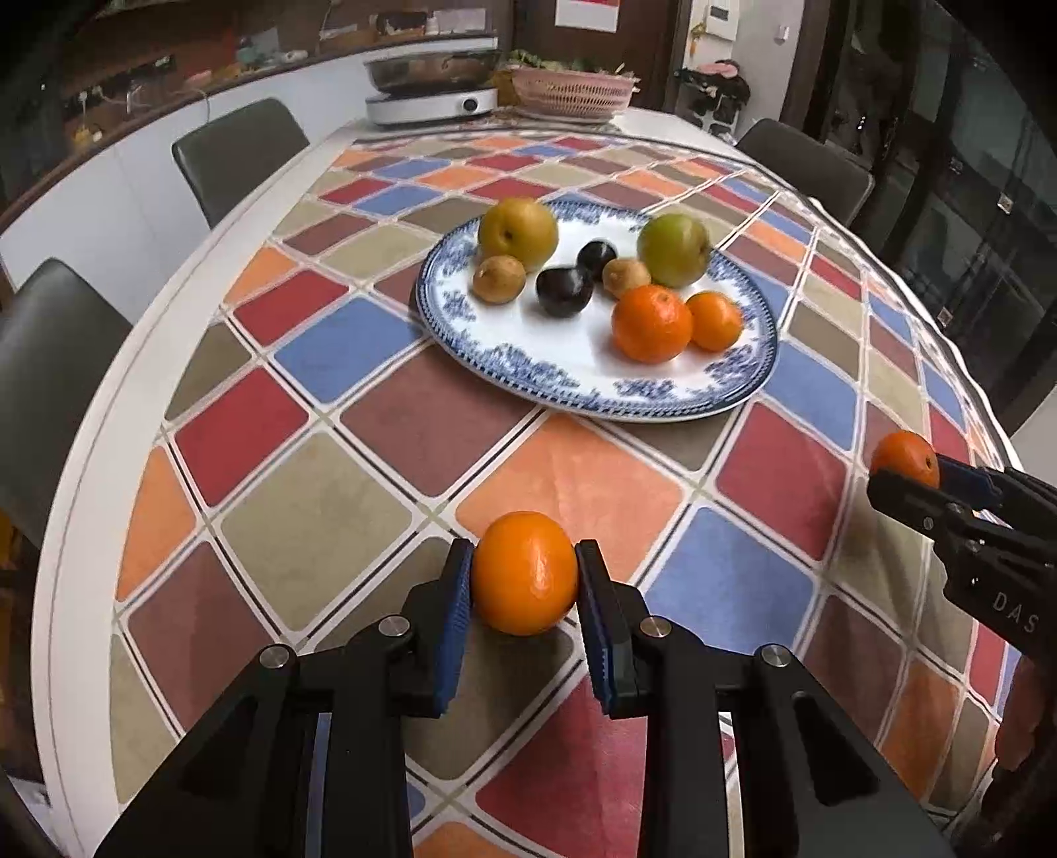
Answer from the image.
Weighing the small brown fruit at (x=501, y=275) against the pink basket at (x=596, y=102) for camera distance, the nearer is the small brown fruit.
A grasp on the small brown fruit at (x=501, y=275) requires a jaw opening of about 1 inch.
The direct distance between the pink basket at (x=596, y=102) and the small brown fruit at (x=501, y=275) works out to 24 inches.
